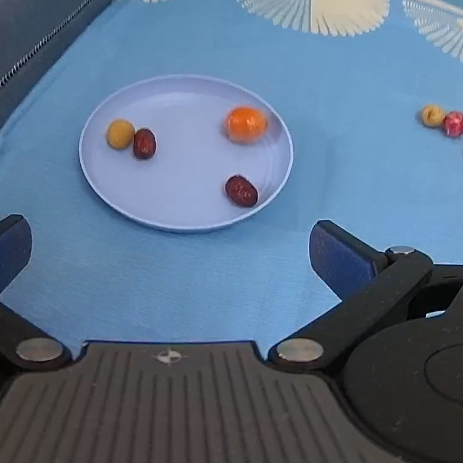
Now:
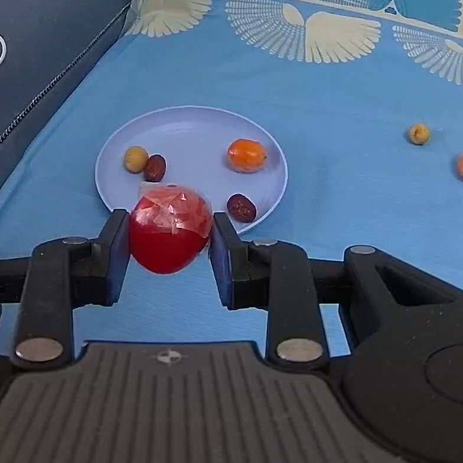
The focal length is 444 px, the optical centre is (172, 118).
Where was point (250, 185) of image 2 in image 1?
[250, 162]
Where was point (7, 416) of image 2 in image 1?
on the gripper
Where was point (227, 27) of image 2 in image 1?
out of view
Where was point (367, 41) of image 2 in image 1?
[375, 15]
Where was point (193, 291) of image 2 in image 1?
[185, 284]
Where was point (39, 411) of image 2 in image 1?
on the gripper
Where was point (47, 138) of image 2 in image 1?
[29, 107]
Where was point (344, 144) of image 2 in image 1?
[352, 123]
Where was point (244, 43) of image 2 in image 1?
[245, 11]
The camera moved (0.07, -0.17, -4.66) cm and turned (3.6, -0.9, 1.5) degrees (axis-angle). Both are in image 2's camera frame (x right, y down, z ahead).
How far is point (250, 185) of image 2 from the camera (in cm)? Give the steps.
Match in image 1: (250, 162)
Lens distortion: small
Without the rotation = (250, 162) rotated by (-3.6, 0.9, -1.5) degrees = (259, 188)
Disparity in x = 259 − 250 = 9 px, too small to triangulate
Estimated depth ≈ 45.4 cm
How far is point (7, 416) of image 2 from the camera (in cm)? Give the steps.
Match in image 1: it moves with the camera, so can't triangulate
Estimated depth ≈ 4.2 cm
